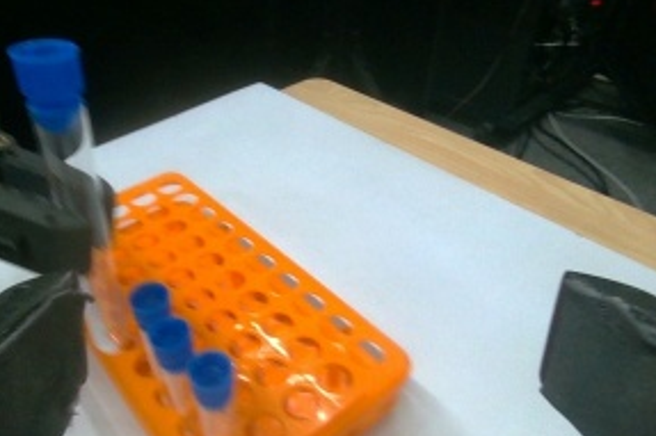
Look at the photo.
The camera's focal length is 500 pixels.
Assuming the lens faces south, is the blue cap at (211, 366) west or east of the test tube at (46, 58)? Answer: West
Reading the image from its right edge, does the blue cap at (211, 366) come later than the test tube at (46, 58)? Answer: No
